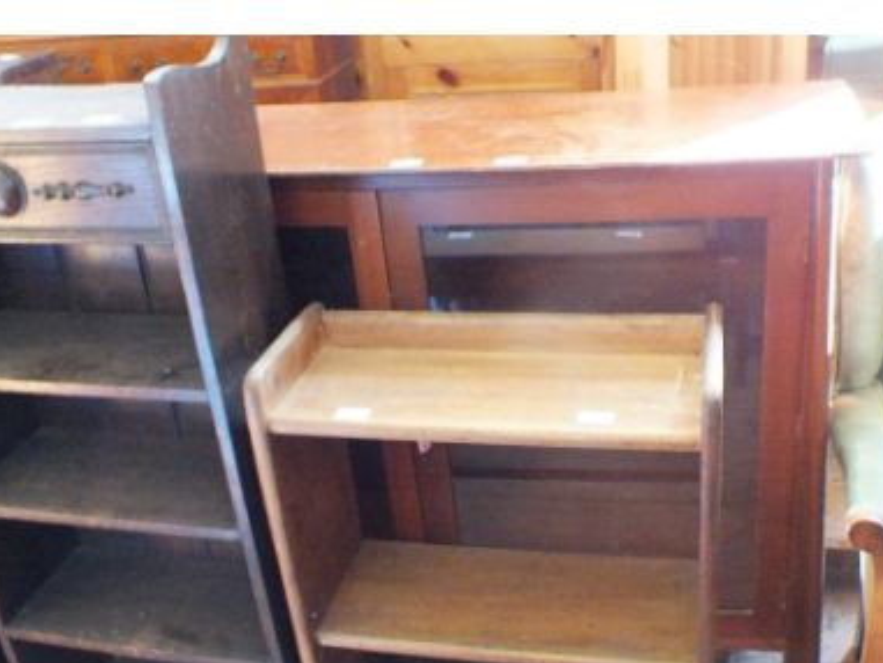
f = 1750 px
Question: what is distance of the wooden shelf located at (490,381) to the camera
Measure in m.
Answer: 2.20

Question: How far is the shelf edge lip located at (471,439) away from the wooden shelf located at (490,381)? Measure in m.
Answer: 0.13

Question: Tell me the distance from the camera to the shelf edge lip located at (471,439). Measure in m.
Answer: 2.09

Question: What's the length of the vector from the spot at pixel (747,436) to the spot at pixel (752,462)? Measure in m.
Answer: 0.04

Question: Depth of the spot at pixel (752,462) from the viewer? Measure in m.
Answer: 2.41

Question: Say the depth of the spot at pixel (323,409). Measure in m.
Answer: 2.18

